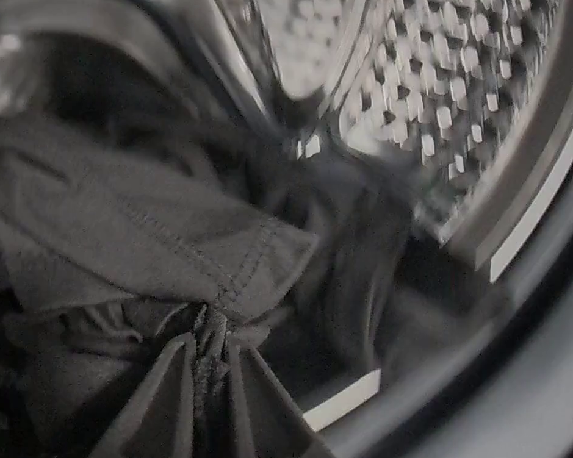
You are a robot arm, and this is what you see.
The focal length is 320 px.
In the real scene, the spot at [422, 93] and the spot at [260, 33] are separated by 15.2 centimetres, point to point.
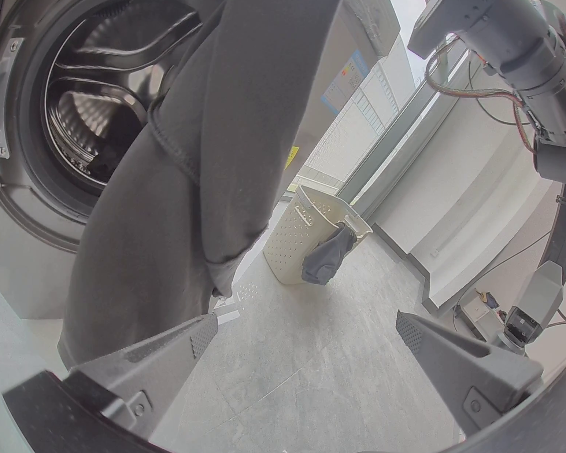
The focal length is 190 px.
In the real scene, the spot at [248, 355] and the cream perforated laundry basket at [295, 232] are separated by 43.2 centimetres, point to point.
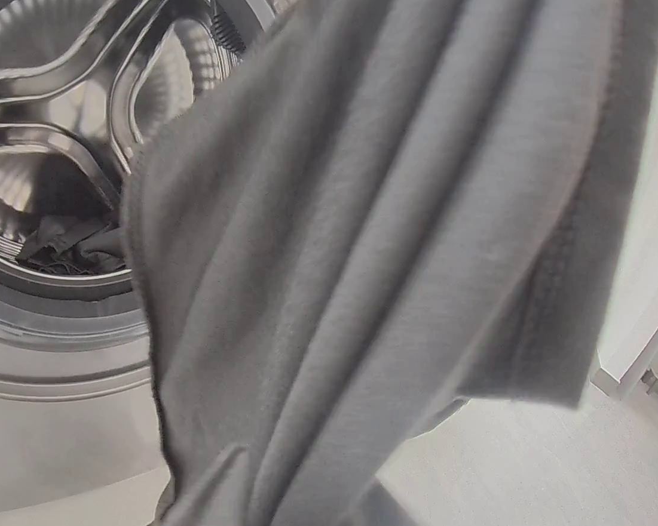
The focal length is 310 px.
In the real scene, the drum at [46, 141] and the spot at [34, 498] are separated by 48.1 centimetres, point to point.
